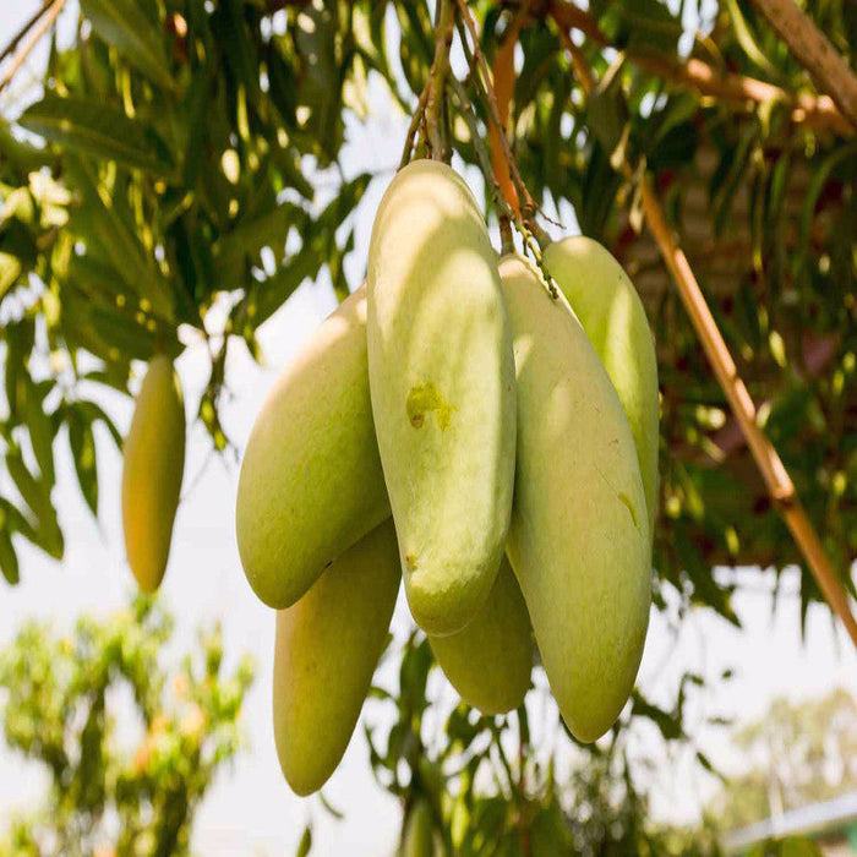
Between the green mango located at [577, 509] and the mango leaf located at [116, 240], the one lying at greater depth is the mango leaf.
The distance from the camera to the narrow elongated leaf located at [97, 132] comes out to 0.96 m.
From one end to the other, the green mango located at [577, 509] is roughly 0.16 m.
